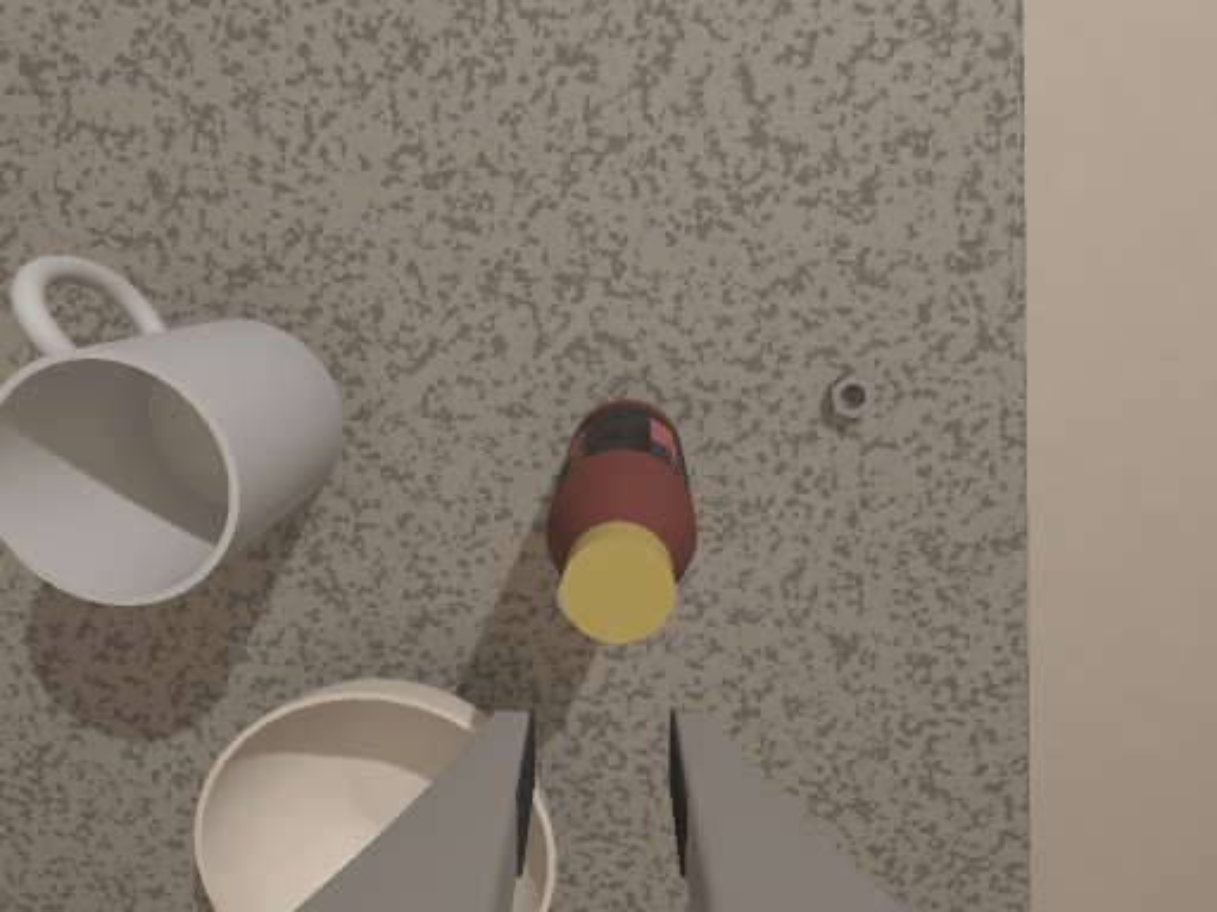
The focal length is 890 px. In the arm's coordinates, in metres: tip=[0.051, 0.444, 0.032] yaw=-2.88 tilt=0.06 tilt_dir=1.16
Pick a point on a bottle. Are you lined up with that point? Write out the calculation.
Bottle: pixel (621, 521)
Going straight down, the gripper lands at: (616, 553)
Offset right in the picture ≈ 0.001 m
Offset up in the picture ≈ 0.003 m
Picture right, in the arm's axes = (cos(yaw), sin(yaw)) = (cos(-2.88), sin(-2.88)) = (-0.966, -0.259)
Picture up, in the arm's axes = (-sin(yaw), cos(yaw)) = (0.259, -0.966)
Move = offset right · picture right + offset up · picture up = 0.001 · (-0.966, -0.259) + 0.003 · (0.259, -0.966) = (0.000, -0.003) m
Goal = tip + move = (0.051, 0.444) + (0.000, -0.003) = (0.051, 0.441) m
Length of the move = √(0.000² + (-0.003)²) = 0.003 m
Lined up (within 0.02 m)? 0.003 < 0.02, so yes
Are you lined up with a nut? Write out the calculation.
Nut: pixel (859, 404)
Going straight down, the gripper lands at: (616, 553)
Offset right in the picture ≈ 0.096 m
Offset up in the picture ≈ 0.015 m
Picture right, in the arm's axes = (cos(yaw), sin(yaw)) = (cos(-2.88), sin(-2.88)) = (-0.966, -0.259)
Picture up, in the arm's axes = (-sin(yaw), cos(yaw)) = (0.259, -0.966)
Move = offset right · picture right + offset up · picture up = 0.096 · (-0.966, -0.259) + 0.015 · (0.259, -0.966) = (-0.089, -0.039) m
Goal = tip + move = (0.051, 0.444) + (-0.089, -0.039) = (-0.038, 0.405) m
Length of the move = √((-0.089)² + (-0.039)²) = 0.097 m
Lined up (within 0.02 m)? 0.097 ≥ 0.02, so no
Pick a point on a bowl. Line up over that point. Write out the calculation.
Bowl: pixel (336, 792)
Going straight down, the gripper lands at: (616, 553)
Offset right in the picture ≈ -0.134 m
Offset up in the picture ≈ -0.176 m
Picture right, in the arm's axes = (cos(yaw), sin(yaw)) = (cos(-2.88), sin(-2.88)) = (-0.966, -0.259)
Picture up, in the arm's axes = (-sin(yaw), cos(yaw)) = (0.259, -0.966)
Move = offset right · picture right + offset up · picture up = -0.134 · (-0.966, -0.259) + (-0.176) · (0.259, -0.966) = (0.084, 0.205) m
Goal = tip + move = (0.051, 0.444) + (0.084, 0.205) = (0.135, 0.649) m
Length of the move = √(0.084² + 0.205²) = 0.222 m
Lined up before the move (within 0.02 m)? 0.222 ≥ 0.02, so no
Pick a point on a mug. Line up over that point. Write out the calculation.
Mug: pixel (141, 454)
Going straight down, the gripper lands at: (616, 553)
Offset right in the picture ≈ -0.202 m
Offset up in the picture ≈ -0.010 m (measured parallel to the ground, though from here the point appears above the landing spot)
Picture right, in the arm's axes = (cos(yaw), sin(yaw)) = (cos(-2.88), sin(-2.88)) = (-0.966, -0.259)
Picture up, in the arm's axes = (-sin(yaw), cos(yaw)) = (0.259, -0.966)
Move = offset right · picture right + offset up · picture up = -0.202 · (-0.966, -0.259) + (-0.010) · (0.259, -0.966) = (0.193, 0.062) m
Goal = tip + move = (0.051, 0.444) + (0.193, 0.062) = (0.244, 0.506) m
Length of the move = √(0.193² + 0.062²) = 0.203 m
Lined up before the move (within 0.02 m)? 0.203 ≥ 0.02, so no
